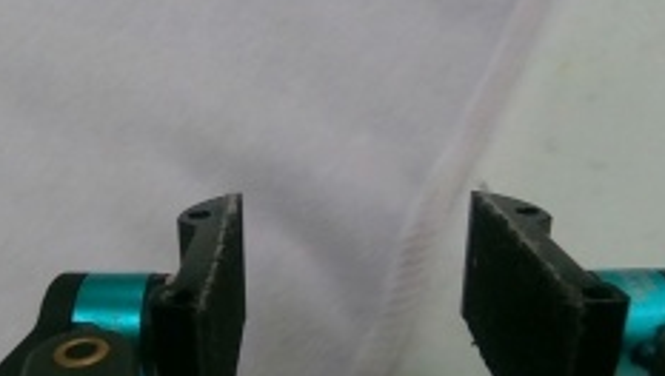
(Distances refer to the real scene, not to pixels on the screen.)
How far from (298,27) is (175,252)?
0.290ft

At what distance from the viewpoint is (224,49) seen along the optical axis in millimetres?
190

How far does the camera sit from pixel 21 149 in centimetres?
16.9

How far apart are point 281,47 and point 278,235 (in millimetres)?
69

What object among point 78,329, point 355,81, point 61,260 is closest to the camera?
point 78,329

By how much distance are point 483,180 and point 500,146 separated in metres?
0.012

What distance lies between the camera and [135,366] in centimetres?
6.5

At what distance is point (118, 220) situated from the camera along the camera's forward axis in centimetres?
15.2

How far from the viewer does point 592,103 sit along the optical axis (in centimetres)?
16.9

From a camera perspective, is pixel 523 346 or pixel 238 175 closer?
pixel 523 346

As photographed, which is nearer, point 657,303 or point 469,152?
point 657,303

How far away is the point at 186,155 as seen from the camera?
164 millimetres

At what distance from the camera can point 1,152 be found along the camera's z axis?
0.168 m

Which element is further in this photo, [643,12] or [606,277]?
[643,12]

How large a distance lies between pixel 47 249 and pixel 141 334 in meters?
0.086

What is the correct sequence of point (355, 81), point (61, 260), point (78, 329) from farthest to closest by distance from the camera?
point (355, 81), point (61, 260), point (78, 329)

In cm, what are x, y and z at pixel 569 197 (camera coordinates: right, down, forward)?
(5.6, 0.3, 15.0)

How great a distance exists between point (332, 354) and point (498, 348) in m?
0.046

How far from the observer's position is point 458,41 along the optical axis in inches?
7.37

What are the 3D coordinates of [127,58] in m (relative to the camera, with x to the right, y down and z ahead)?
(-0.064, -0.040, 0.190)

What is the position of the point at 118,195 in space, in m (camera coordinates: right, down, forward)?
(-0.055, 0.002, 0.157)

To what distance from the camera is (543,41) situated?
0.185 meters

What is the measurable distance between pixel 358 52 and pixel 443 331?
0.091 m
